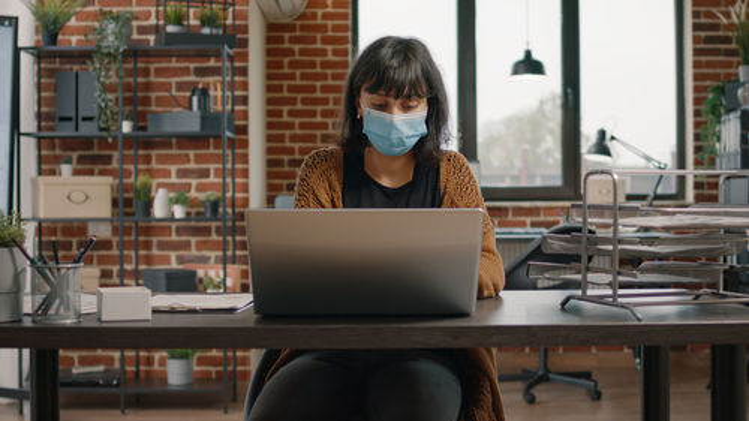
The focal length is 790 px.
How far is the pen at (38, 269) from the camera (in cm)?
118.6
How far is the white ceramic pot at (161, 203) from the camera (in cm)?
364.1
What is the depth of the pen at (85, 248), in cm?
129.3
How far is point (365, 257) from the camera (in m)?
1.152
